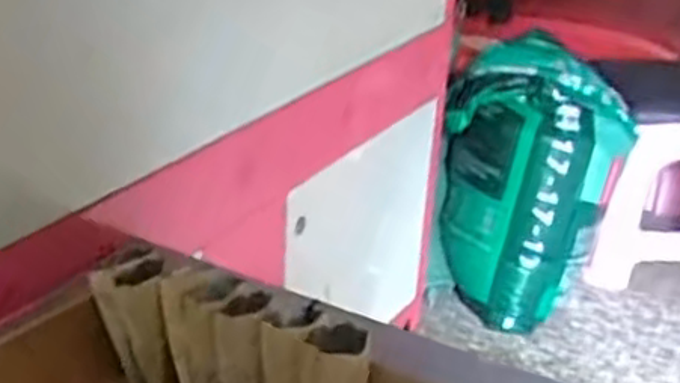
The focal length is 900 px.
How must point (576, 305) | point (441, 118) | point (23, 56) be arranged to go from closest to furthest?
point (23, 56), point (441, 118), point (576, 305)

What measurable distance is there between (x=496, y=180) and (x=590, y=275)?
310 mm

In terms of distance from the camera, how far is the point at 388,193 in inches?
62.89

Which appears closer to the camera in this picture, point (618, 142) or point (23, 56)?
point (23, 56)

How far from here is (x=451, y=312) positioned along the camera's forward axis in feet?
5.79

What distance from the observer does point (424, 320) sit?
1.76m

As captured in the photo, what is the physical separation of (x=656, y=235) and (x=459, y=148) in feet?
1.68

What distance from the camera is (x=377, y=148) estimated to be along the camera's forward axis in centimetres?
153.2

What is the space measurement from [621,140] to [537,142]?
167 millimetres

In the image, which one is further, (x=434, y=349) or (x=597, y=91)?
(x=597, y=91)

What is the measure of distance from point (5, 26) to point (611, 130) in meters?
1.12

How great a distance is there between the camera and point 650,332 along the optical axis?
181.0cm

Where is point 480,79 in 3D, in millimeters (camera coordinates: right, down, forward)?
(269, -217, 1779)

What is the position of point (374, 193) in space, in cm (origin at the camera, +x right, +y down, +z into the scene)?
(6.0, 0.4, 159.3)

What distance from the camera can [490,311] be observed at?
176.5 centimetres

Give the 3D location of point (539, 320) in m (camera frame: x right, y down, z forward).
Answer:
(0.382, 0.250, 1.782)

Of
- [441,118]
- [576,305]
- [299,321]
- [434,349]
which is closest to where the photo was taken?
[299,321]

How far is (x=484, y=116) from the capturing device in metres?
1.68

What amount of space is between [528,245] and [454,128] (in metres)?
0.27

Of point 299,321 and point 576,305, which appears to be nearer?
point 299,321

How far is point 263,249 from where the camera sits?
1.78 metres

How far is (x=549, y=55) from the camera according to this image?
1.81 m

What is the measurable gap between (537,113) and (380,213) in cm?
34.1
